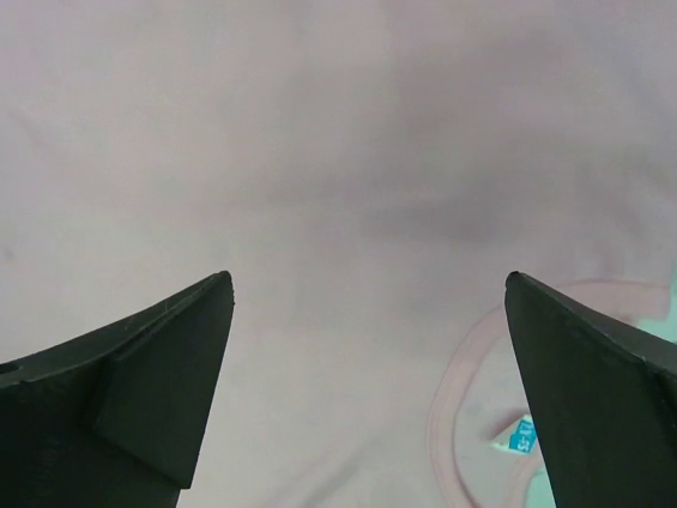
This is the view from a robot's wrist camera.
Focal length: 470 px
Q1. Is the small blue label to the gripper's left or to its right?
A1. right

